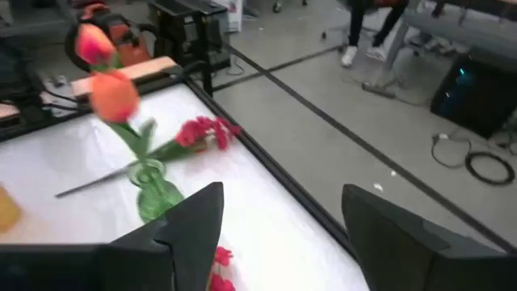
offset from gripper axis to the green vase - Left 0.162 meters and down 0.155 meters
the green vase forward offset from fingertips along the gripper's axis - 0.245 meters
